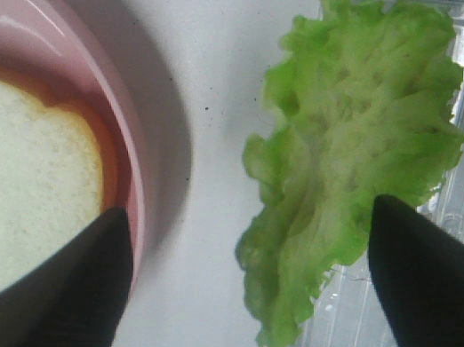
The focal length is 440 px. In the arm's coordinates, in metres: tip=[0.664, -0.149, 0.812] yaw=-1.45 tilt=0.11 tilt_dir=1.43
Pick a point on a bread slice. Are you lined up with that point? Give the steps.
Bread slice: pixel (37, 169)
Going straight down, the gripper lands at: (256, 139)
Error right in the image ≈ -0.083 m
Error up in the image ≈ -0.008 m
Image right, in the arm's axes = (cos(yaw), sin(yaw)) = (cos(-1.45), sin(-1.45)) = (0.121, -0.993)
Image up, in the arm's axes = (-sin(yaw), cos(yaw)) = (0.993, 0.121)
Move = error right × image right + error up × image up = -0.083 × (0.121, -0.993) + (-0.008) × (0.993, 0.121) = (-0.018, 0.081) m
Target = tip + move = (0.664, -0.149) + (-0.018, 0.081) = (0.646, -0.068) m
Distance to move = √((-0.018)² + 0.081²) = 0.083 m
Lined up (within 0.02 m)? 0.083 ≥ 0.02, so no
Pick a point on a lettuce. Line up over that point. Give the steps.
Lettuce: pixel (332, 85)
Going straight down, the gripper lands at: (256, 139)
Error right in the image ≈ 0.024 m
Error up in the image ≈ 0.034 m
Image right, in the arm's axes = (cos(yaw), sin(yaw)) = (cos(-1.45), sin(-1.45)) = (0.121, -0.993)
Image up, in the arm's axes = (-sin(yaw), cos(yaw)) = (0.993, 0.121)
Move = error right × image right + error up × image up = 0.024 × (0.121, -0.993) + 0.034 × (0.993, 0.121) = (0.037, -0.020) m
Target = tip + move = (0.664, -0.149) + (0.037, -0.020) = (0.701, -0.169) m
Distance to move = √(0.037² + (-0.020)²) = 0.042 m
Lined up before the move (within 0.02 m)? 0.042 ≥ 0.02, so no
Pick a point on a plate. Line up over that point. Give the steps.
Plate: pixel (15, 24)
Going straight down, the gripper lands at: (256, 139)
Error right in the image ≈ -0.097 m
Error up in the image ≈ 0.044 m
Image right, in the arm's axes = (cos(yaw), sin(yaw)) = (cos(-1.45), sin(-1.45)) = (0.121, -0.993)
Image up, in the arm's axes = (-sin(yaw), cos(yaw)) = (0.993, 0.121)
Move = error right × image right + error up × image up = -0.097 × (0.121, -0.993) + 0.044 × (0.993, 0.121) = (0.032, 0.102) m
Target = tip + move = (0.664, -0.149) + (0.032, 0.102) = (0.696, -0.047) m
Distance to move = √(0.032² + 0.102²) = 0.107 m
Lined up before the move (within 0.02 m)? 0.107 ≥ 0.02, so no
